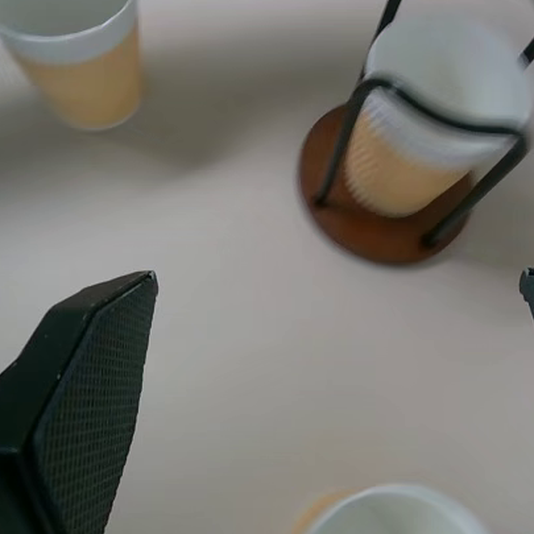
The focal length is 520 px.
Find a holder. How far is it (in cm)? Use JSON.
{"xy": [413, 239], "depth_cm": 30.4}
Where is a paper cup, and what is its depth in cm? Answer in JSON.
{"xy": [394, 516], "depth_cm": 25.0}
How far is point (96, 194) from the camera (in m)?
0.29
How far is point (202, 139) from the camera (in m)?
0.31
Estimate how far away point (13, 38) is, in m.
0.22
